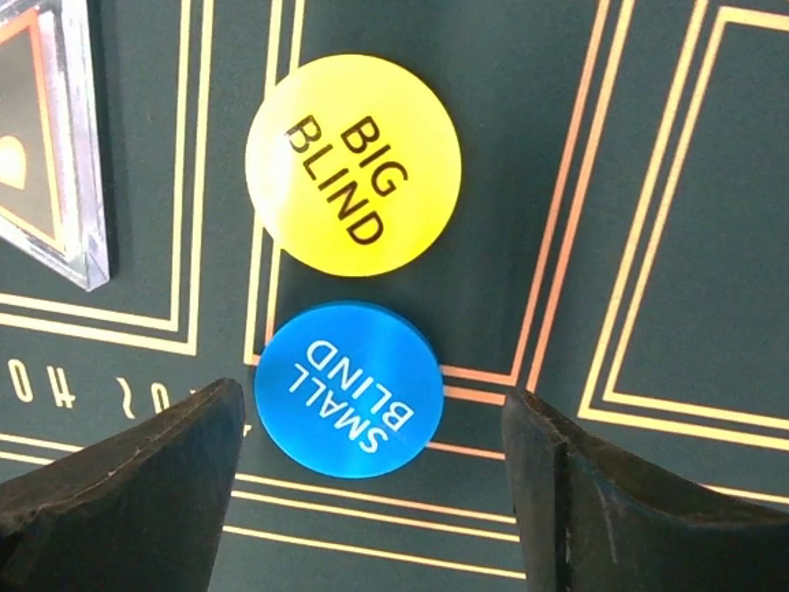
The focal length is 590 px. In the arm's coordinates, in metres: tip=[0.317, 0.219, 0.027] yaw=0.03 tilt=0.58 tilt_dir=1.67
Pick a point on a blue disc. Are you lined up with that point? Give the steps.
Blue disc: at (349, 390)
Spot straight below the gripper: (371, 389)
Gap right in the picture ≈ -0.005 m
Gap up in the picture ≈ 0.000 m
Picture right, in the arm's axes = (cos(yaw), sin(yaw)) = (cos(0.03), sin(0.03)) = (1.000, 0.030)
Picture up, in the arm's axes = (-sin(yaw), cos(yaw)) = (-0.030, 1.000)
Move = gap right * picture right + gap up * picture up = -0.005 * (1.000, 0.030) + 0.000 * (-0.030, 1.000) = (-0.005, 0.000) m
Target = tip + move = (0.317, 0.219) + (-0.005, 0.000) = (0.312, 0.219) m
Length of the move = sqrt((-0.005)^2 + 0.000^2) = 0.005 m
Lined up (within 0.02 m)? 0.005 < 0.02, so yes
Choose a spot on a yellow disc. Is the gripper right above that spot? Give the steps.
Yellow disc: at (353, 164)
Spot straight below the gripper: (371, 389)
Gap right in the picture ≈ -0.002 m
Gap up in the picture ≈ 0.057 m
Picture right, in the arm's axes = (cos(yaw), sin(yaw)) = (cos(0.03), sin(0.03)) = (1.000, 0.030)
Picture up, in the arm's axes = (-sin(yaw), cos(yaw)) = (-0.030, 1.000)
Move = gap right * picture right + gap up * picture up = -0.002 * (1.000, 0.030) + 0.057 * (-0.030, 1.000) = (-0.004, 0.057) m
Target = tip + move = (0.317, 0.219) + (-0.004, 0.057) = (0.313, 0.276) m
Length of the move = sqrt((-0.004)^2 + 0.057^2) = 0.057 m
Lined up (within 0.02 m)? 0.057 >= 0.02, so no
